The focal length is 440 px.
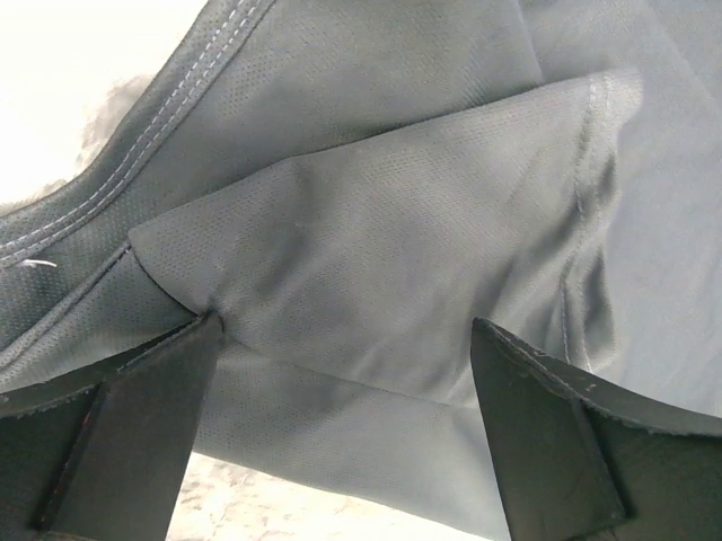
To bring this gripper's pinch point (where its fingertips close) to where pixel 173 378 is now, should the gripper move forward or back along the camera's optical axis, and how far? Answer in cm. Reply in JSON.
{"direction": "back", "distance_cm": 3.5}

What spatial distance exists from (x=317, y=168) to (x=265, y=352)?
0.223ft

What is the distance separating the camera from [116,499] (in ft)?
0.293

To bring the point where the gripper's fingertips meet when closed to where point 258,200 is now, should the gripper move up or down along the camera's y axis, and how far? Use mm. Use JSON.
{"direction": "up", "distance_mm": 40}

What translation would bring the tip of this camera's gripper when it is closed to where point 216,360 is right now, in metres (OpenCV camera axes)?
(-0.043, 0.012, 0.001)

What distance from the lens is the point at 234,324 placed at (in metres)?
0.149

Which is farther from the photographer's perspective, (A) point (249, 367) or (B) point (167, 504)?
(A) point (249, 367)

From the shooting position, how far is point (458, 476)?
0.229m

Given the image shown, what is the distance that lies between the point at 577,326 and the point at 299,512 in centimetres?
15.8

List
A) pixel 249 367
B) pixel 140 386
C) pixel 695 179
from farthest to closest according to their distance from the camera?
1. pixel 695 179
2. pixel 249 367
3. pixel 140 386

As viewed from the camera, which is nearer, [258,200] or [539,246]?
[258,200]

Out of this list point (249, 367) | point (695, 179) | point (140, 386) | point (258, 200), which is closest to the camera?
point (140, 386)

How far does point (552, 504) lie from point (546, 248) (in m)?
0.120

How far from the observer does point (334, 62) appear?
0.128 metres

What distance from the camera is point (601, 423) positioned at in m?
0.068

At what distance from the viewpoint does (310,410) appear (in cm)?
17.9

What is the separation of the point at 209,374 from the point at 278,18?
108mm

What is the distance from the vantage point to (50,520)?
7.3 centimetres

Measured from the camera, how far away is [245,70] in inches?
4.77

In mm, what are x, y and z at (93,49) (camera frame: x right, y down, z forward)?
(-67, -57, 110)

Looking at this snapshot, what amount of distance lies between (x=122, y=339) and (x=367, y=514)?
0.507ft

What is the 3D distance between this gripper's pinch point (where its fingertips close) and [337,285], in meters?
0.015

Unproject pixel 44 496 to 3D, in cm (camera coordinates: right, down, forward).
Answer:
(-5.0, 3.5, 6.9)

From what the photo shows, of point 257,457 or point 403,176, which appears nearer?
point 403,176

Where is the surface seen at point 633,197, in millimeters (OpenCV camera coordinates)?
(121, -33, 193)

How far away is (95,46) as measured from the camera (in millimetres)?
110

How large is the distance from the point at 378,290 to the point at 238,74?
0.085 meters
